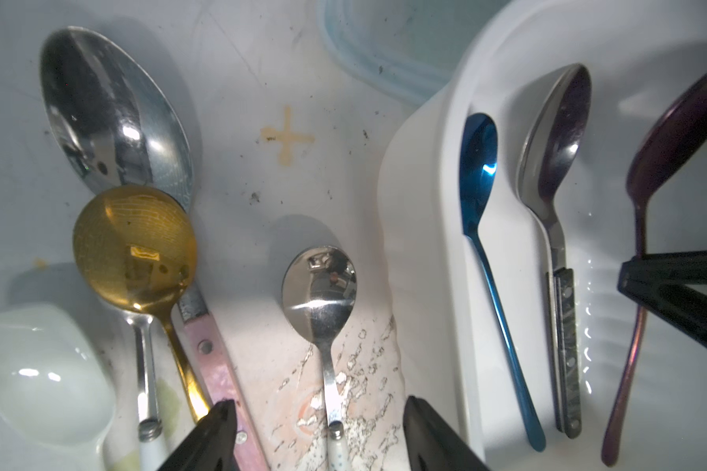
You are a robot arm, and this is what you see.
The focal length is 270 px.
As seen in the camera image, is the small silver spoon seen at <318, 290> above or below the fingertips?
In the camera image, the small silver spoon seen at <318, 290> is above the fingertips.

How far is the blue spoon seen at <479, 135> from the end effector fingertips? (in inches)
Roughly 5.1 inches.

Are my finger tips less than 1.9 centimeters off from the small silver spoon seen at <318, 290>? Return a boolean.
false

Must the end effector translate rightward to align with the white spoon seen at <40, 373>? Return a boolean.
false

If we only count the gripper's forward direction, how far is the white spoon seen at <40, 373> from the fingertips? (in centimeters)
That'd be 0.6 centimeters.

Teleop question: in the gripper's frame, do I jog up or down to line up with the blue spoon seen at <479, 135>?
You'd move up.

